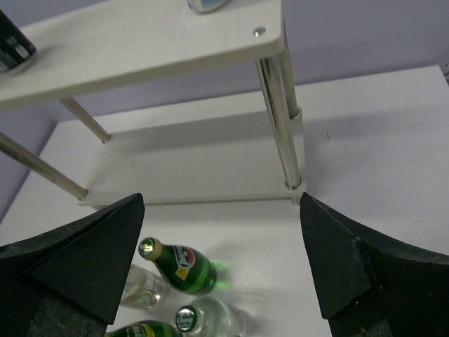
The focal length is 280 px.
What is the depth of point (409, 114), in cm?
54.9
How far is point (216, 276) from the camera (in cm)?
48.8
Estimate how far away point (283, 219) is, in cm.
51.1
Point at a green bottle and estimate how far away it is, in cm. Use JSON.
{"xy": [186, 269], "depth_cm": 39.7}
